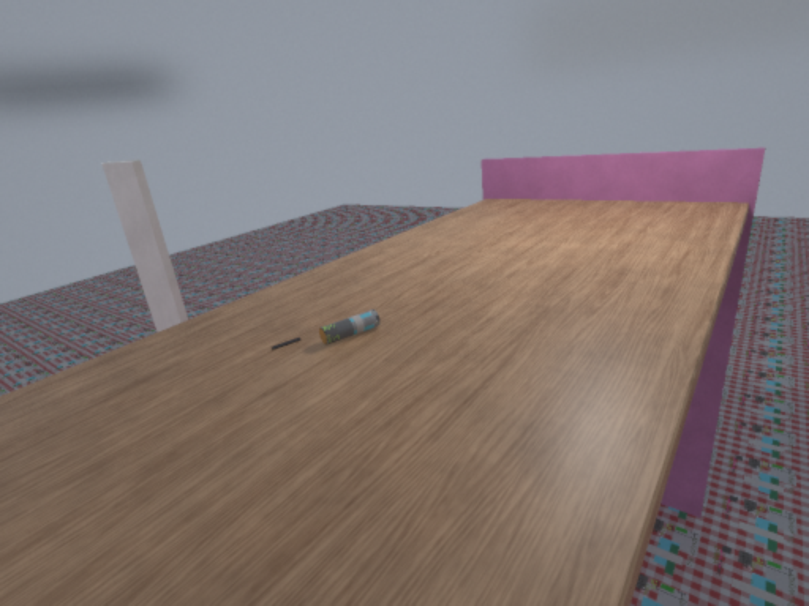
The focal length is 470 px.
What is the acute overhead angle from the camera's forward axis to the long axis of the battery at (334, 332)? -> 58 degrees
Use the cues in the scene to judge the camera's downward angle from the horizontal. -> 22 degrees
